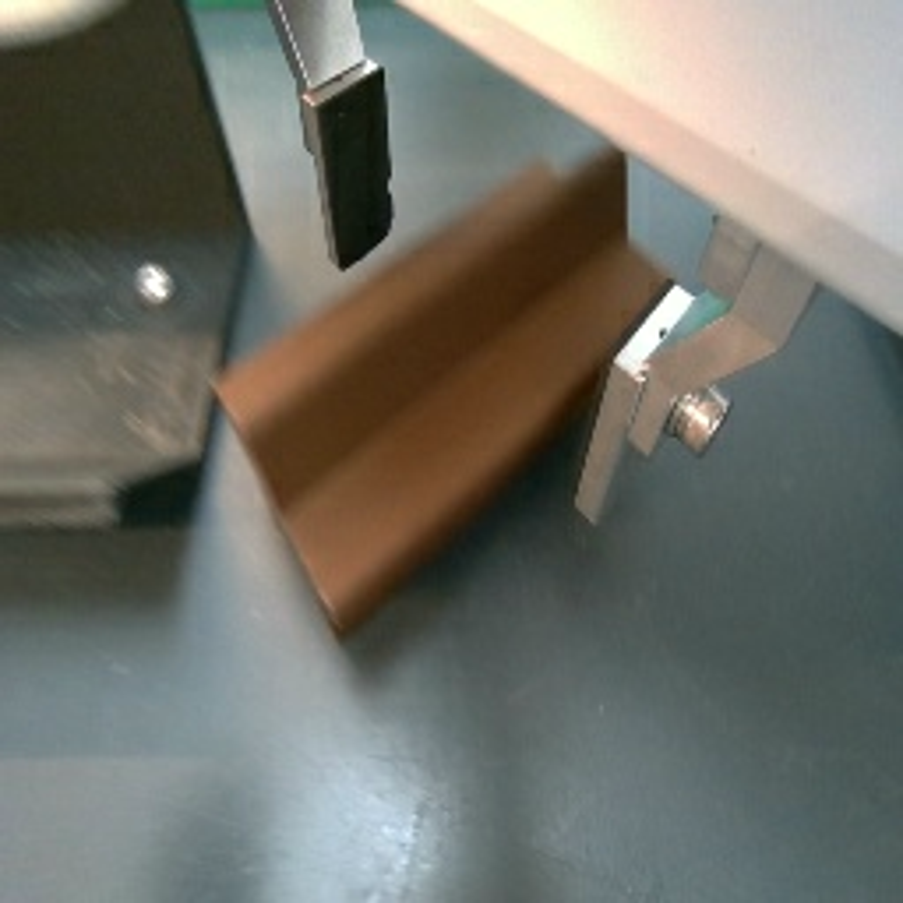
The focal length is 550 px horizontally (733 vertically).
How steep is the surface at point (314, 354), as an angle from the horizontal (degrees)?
24
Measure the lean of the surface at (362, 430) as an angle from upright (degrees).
24
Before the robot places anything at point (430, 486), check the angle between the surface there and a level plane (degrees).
1
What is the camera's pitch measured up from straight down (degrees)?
33
